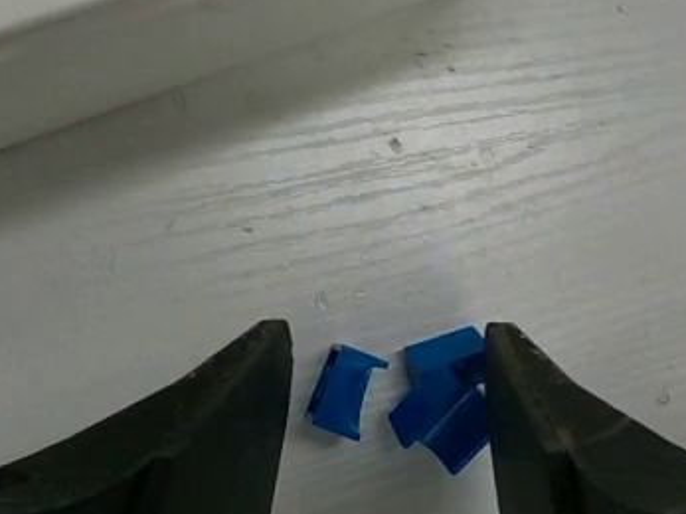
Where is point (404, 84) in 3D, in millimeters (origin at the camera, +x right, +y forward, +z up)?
(13, 166, 37)

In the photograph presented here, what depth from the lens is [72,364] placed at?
0.153 m

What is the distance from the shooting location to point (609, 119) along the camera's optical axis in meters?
0.171

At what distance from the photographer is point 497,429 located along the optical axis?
0.450ft

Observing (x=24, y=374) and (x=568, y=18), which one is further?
(x=568, y=18)

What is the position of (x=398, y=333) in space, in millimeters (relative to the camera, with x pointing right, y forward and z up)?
(12, 161, -16)

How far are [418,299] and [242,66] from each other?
0.061 metres

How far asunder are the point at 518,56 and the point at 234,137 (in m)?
0.065

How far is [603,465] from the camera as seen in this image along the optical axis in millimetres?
77

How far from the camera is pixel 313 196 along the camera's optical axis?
162mm

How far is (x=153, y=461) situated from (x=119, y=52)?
0.219 feet

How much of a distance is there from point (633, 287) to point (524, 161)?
38 mm

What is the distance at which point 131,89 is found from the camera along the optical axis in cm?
14.7

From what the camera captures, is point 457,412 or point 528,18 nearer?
point 457,412

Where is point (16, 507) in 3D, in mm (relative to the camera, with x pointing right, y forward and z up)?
(-25, 64, -20)

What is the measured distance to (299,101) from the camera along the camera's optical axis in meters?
0.163

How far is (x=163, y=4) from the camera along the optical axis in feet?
0.358

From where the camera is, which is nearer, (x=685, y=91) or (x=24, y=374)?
(x=24, y=374)

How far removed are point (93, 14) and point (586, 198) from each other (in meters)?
0.110

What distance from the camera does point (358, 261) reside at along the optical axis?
0.162 metres

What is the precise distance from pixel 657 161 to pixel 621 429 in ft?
0.333
